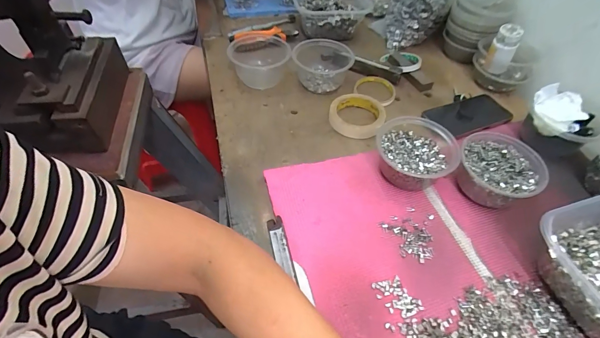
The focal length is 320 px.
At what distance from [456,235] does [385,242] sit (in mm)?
99

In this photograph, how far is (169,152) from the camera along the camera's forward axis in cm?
88.0

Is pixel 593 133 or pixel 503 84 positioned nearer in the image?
pixel 593 133

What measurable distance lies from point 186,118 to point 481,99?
0.945 metres

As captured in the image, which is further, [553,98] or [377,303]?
[553,98]

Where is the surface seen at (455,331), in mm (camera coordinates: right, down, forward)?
(169, 177, 339)

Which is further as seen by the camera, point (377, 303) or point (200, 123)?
point (200, 123)

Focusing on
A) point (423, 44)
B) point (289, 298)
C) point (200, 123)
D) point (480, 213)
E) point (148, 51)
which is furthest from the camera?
point (200, 123)

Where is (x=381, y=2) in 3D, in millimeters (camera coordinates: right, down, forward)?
(215, -435, 832)

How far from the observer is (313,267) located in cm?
38.9

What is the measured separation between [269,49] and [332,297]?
52.1 centimetres

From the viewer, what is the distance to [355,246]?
40.7cm

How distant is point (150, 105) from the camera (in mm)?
753

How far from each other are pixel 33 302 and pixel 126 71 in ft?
1.952

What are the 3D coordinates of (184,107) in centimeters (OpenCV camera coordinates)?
(-40.8, -21.7, 116.7)

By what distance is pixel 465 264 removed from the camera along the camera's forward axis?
1.293 feet

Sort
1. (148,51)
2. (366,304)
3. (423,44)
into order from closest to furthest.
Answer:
(366,304) < (423,44) < (148,51)

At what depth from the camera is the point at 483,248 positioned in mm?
408

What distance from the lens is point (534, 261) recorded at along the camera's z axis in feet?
1.292

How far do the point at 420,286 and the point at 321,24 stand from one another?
22.71 inches

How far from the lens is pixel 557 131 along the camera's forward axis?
476mm

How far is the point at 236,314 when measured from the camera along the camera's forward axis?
28.2cm

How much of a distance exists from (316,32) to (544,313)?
26.21 inches
